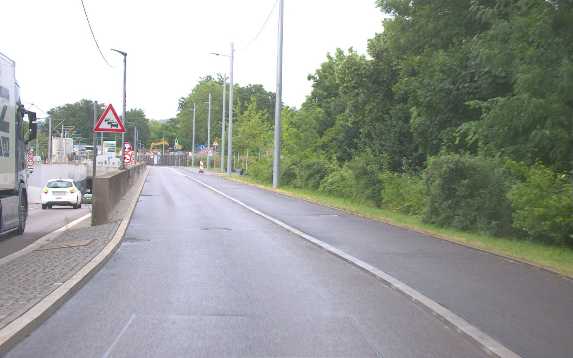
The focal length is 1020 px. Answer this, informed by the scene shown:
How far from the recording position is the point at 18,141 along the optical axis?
2249 cm

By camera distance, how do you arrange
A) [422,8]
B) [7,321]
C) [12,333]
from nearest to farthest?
1. [12,333]
2. [7,321]
3. [422,8]

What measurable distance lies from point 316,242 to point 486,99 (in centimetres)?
969

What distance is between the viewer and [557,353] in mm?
8066

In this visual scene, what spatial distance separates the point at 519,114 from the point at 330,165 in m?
24.2

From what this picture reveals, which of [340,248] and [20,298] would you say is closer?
[20,298]

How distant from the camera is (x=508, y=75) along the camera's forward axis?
2652cm

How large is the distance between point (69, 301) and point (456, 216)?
13348 millimetres

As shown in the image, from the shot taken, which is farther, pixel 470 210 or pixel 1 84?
pixel 470 210

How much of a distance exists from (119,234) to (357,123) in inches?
1392

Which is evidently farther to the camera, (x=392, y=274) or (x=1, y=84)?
(x=1, y=84)

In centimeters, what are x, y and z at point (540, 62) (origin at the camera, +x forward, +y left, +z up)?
(2414, -605, 264)

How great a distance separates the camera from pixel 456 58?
108ft

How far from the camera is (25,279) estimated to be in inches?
522

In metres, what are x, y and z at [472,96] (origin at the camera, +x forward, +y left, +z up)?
(27.51, -5.05, 2.12)

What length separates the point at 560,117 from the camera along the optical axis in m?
22.7

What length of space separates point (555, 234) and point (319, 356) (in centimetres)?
1421

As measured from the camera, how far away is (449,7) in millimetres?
33043

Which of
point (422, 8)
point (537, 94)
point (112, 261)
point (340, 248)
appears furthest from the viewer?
point (422, 8)

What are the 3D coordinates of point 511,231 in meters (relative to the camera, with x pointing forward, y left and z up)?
(22.56, -5.01, -1.23)

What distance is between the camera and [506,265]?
1513 centimetres

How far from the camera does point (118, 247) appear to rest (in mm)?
17532

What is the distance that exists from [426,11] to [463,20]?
1.81 meters
